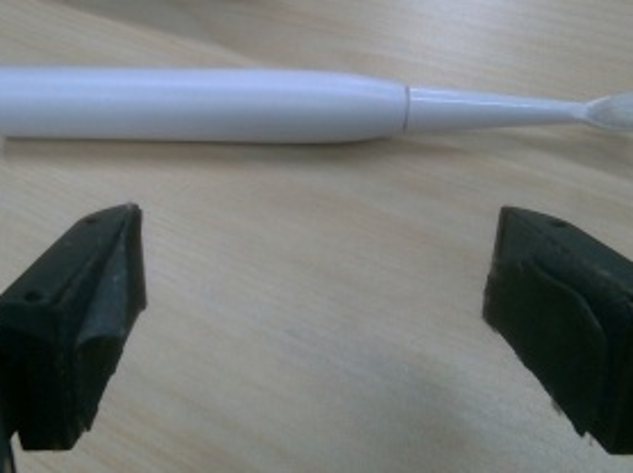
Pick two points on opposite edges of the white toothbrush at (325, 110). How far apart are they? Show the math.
True size ≈ 2.3 cm
Edge pixels: (325, 74), (325, 142)
Size in pixels = 142 - 74 = 68 px
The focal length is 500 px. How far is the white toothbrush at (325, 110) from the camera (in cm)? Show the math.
Distance from the camera = focal length · true size / size in pixels = 500 · 2.3 / 68 = 16.9 cm
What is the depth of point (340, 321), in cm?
13.8
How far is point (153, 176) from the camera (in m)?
0.17
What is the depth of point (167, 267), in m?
0.15
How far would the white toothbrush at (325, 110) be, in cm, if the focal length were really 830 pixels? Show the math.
Distance from the camera = focal length · true size / size in pixels = 830 · 2.3 / 68 = 28.1 cm
